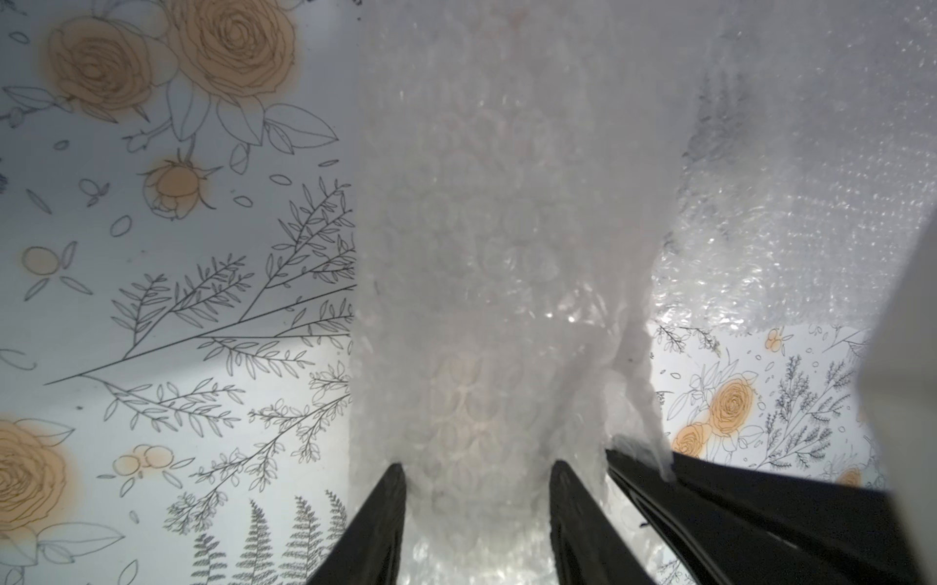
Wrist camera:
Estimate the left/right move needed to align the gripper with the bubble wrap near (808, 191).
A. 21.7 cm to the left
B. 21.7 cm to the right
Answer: B
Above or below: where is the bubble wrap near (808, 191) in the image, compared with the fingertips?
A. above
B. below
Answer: A
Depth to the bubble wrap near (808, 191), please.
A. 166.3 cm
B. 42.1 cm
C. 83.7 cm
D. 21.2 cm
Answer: D
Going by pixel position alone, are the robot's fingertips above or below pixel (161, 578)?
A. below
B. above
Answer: B
